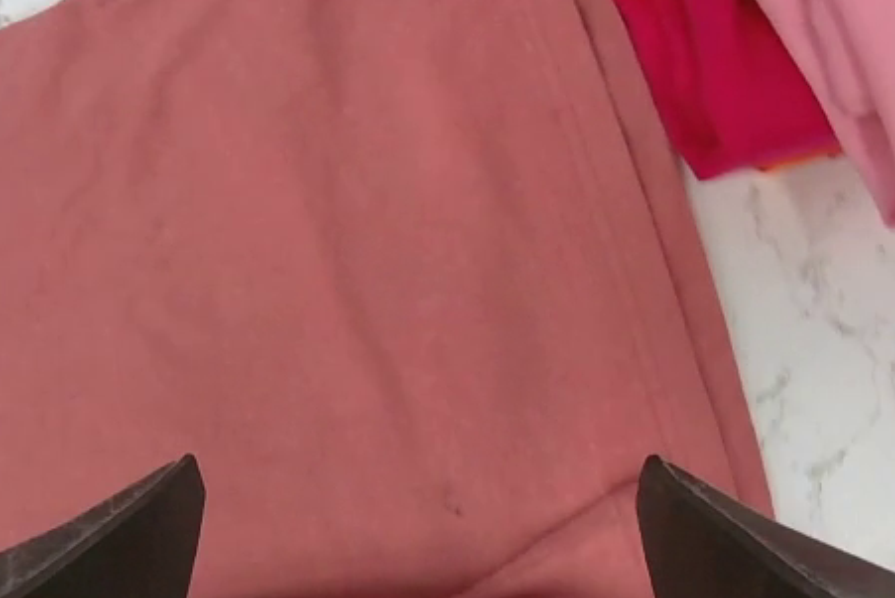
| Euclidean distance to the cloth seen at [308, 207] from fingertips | 0.19 m |
